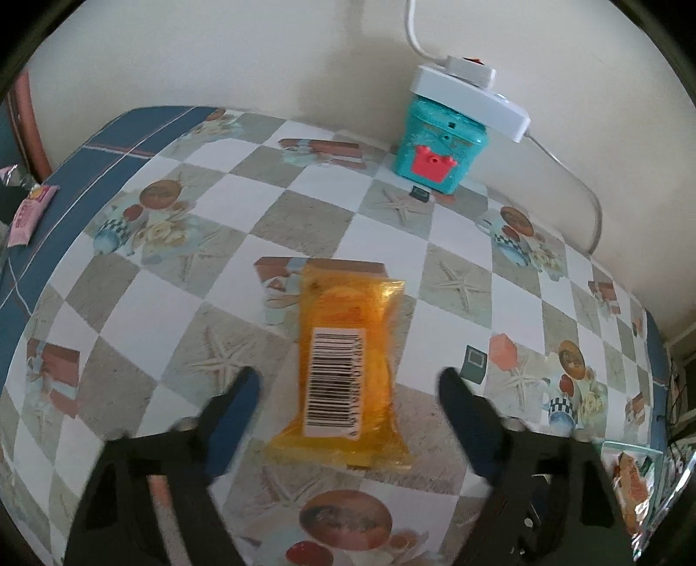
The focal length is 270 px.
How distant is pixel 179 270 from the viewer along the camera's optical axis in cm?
16.3

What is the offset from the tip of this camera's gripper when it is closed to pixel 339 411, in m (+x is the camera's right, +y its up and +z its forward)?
(-0.003, -0.012, -0.025)

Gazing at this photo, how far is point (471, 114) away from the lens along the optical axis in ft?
0.593

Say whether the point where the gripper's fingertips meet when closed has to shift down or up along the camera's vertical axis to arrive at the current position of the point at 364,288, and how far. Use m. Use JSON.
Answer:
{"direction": "up", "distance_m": 0.040}

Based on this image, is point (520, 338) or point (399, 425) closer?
point (399, 425)

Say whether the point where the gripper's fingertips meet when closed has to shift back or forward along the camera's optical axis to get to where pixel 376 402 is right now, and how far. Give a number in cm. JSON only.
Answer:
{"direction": "back", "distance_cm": 2.0}

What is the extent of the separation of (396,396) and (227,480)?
110 mm

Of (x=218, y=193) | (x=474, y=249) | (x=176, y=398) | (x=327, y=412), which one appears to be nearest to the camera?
(x=327, y=412)

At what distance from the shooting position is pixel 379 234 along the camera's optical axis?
21.0 centimetres

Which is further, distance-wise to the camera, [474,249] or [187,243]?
[474,249]

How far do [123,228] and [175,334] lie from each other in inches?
5.00

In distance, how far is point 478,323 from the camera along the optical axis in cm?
18.6

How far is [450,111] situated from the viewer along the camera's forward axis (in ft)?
0.624

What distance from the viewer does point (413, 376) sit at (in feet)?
0.520

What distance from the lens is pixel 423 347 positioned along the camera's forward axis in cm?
16.9

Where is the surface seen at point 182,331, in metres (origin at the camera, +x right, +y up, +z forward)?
(-0.103, -0.021, 0.145)

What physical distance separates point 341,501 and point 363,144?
33.6 centimetres

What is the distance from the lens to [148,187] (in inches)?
7.71

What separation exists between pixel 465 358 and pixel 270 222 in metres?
0.176

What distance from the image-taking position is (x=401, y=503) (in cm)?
11.9

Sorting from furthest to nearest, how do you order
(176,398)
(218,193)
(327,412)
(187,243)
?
1. (218,193)
2. (187,243)
3. (176,398)
4. (327,412)

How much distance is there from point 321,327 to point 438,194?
0.212m

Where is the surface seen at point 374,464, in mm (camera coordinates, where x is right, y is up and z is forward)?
(13, -80, 112)

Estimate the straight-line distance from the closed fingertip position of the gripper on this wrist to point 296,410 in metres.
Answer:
0.039

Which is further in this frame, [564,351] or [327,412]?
[564,351]

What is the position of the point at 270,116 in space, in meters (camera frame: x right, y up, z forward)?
(-0.101, 0.240, 0.281)

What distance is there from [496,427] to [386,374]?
58 mm
